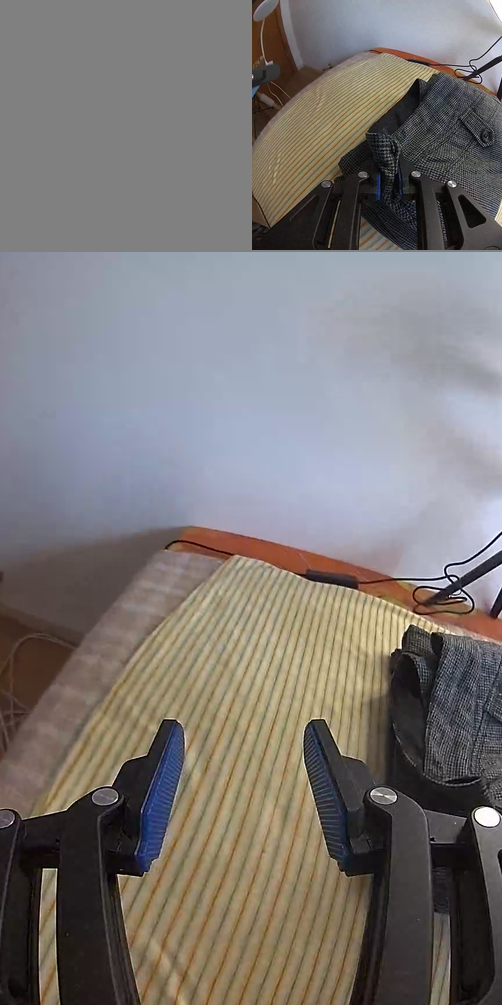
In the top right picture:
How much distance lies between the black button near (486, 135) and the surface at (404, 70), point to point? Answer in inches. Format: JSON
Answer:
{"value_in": 9.6}
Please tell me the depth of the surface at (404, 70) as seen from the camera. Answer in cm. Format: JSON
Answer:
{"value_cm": 28.2}
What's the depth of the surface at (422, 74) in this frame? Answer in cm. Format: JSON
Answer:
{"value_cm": 26.9}
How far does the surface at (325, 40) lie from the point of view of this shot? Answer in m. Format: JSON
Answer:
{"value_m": 0.610}
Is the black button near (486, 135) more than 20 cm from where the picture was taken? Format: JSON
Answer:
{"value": false}
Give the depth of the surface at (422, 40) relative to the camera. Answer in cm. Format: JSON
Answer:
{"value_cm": 30.6}
